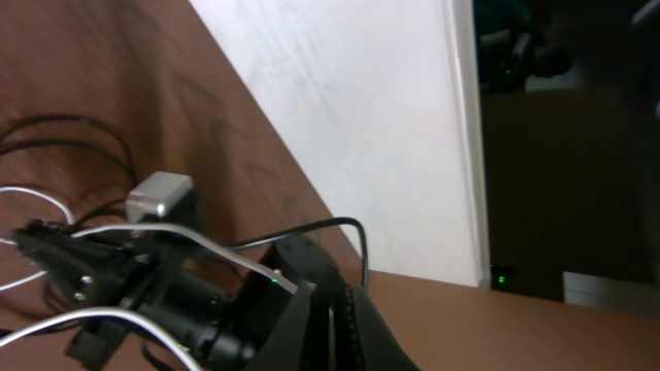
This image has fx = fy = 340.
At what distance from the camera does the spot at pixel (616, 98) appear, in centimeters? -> 119.8 cm from the camera.
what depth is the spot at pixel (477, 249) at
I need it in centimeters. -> Looks like 82.2 cm.
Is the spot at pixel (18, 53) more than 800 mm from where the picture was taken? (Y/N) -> N
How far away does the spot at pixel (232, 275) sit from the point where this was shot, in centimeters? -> That's 59.4 cm.
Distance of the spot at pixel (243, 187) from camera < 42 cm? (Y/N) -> N
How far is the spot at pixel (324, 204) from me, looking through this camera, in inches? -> About 34.5 in.
